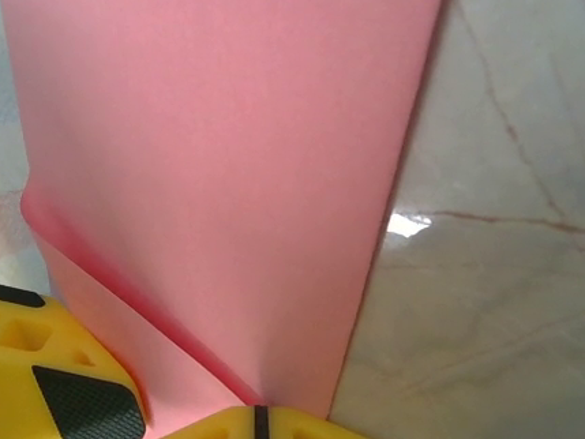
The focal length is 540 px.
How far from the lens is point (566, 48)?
44 mm

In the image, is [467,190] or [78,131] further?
[78,131]

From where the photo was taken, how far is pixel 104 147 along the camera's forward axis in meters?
0.099

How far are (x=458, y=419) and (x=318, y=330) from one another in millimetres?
22

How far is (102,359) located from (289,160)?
7.4 centimetres

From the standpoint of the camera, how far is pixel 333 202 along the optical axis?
6.6cm

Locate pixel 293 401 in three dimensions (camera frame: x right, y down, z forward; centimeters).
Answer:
(0.0, 3.0, 8.8)

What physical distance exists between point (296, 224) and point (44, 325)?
0.079m

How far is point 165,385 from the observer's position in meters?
0.111

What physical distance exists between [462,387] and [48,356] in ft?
0.286

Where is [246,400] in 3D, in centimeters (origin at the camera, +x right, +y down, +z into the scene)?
(-0.9, 3.3, 9.7)

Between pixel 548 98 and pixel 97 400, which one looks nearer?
pixel 548 98

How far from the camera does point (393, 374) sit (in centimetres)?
7.0

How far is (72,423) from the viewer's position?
115 millimetres

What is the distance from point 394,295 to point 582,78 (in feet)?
0.102

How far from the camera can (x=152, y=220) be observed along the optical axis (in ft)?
0.318

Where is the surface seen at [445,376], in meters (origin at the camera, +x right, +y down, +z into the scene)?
(0.018, 0.019, 0.065)

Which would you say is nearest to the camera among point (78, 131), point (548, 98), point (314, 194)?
point (548, 98)

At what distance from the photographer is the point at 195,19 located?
7.1 cm

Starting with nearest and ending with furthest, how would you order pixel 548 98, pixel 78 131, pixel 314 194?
pixel 548 98
pixel 314 194
pixel 78 131

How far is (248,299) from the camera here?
8.6cm

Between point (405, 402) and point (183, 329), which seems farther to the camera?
point (183, 329)
